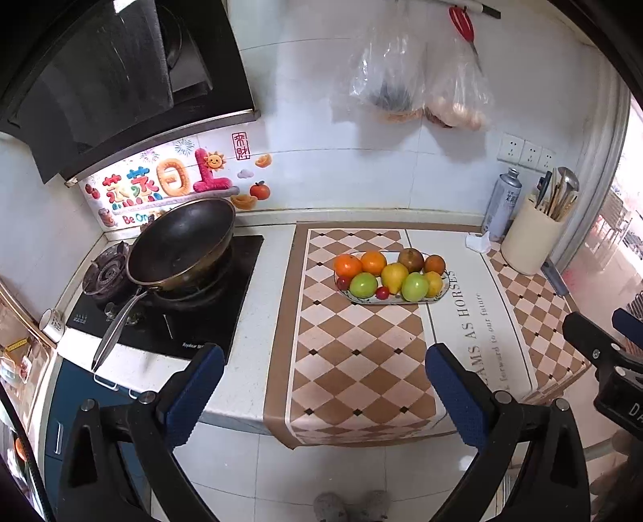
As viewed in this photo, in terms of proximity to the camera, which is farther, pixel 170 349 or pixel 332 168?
pixel 332 168

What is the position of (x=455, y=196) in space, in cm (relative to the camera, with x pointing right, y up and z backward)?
(41.0, 23.8, -66.5)

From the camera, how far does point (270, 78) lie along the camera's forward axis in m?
0.439

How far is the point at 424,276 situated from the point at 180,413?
1.711 feet

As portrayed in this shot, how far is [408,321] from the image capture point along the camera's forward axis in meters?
0.502

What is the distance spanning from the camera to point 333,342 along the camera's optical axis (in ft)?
1.569

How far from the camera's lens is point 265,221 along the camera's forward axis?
2.460 feet

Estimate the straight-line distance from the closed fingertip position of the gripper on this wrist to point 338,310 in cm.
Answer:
40.4

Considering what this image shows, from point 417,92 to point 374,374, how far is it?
0.594 meters

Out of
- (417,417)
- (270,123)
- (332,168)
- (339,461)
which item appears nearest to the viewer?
(417,417)

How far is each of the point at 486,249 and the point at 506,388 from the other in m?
0.416

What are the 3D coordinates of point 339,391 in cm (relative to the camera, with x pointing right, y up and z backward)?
(2.9, -21.4, -40.8)

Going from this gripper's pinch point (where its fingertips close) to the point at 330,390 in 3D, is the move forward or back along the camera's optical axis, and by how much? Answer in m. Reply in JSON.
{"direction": "forward", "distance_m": 0.280}

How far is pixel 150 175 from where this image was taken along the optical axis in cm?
61.6

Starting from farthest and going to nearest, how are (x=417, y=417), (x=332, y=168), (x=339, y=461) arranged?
(x=339, y=461), (x=332, y=168), (x=417, y=417)

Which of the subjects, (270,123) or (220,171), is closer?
(270,123)

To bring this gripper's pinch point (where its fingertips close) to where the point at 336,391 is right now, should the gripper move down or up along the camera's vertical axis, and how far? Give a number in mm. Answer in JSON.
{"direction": "down", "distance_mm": 179}

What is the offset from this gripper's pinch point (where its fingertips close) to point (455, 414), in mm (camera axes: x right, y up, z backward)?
(54, -24, 52)

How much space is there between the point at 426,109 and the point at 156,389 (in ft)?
2.890

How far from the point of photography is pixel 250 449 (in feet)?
2.990

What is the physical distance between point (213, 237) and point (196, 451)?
3.580 feet

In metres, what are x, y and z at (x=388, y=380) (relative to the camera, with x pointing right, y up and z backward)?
(0.121, -0.200, -0.416)

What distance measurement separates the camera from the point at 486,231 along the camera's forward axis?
672 millimetres

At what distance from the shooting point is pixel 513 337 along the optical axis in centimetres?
44.1

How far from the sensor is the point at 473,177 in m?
0.608

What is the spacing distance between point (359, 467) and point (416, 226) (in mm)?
1035

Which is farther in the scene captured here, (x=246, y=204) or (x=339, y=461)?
(x=339, y=461)
